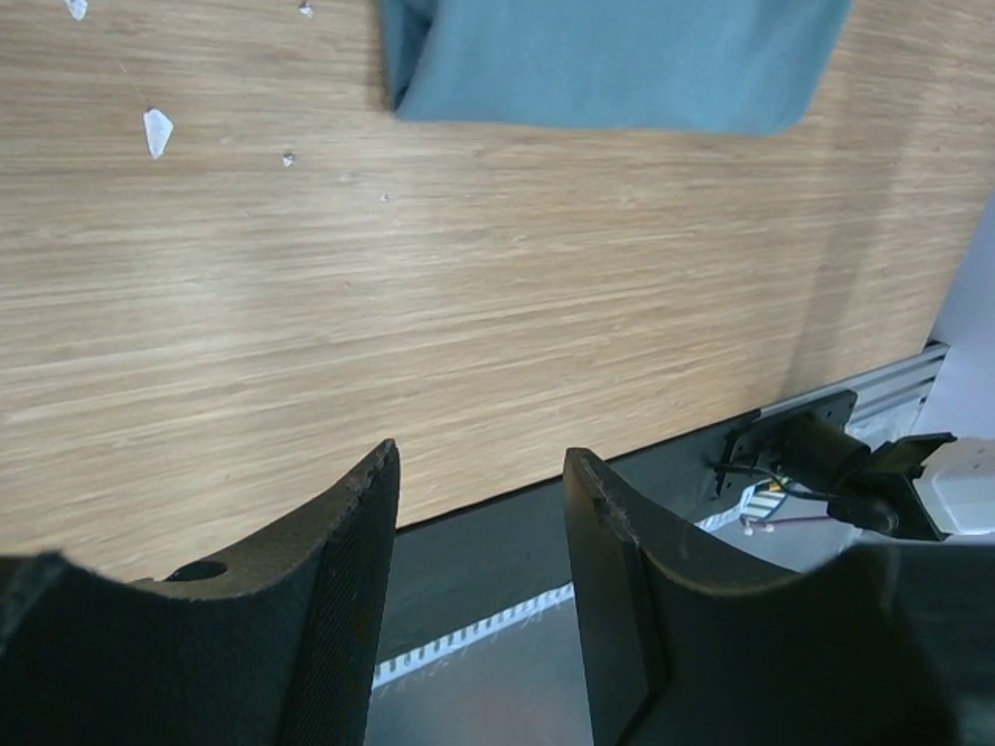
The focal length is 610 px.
> Relative to where the hand is now, is the cloth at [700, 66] left or right?
Right.
> What's the remaining forward stroke to the cloth? Round it.
25 centimetres.
